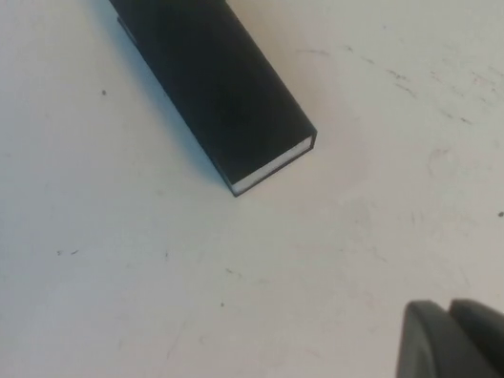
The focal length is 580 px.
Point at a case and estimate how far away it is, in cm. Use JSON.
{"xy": [214, 80], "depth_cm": 40.0}
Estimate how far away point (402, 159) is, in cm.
41.5
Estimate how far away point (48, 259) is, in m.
0.443
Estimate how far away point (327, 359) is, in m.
0.404
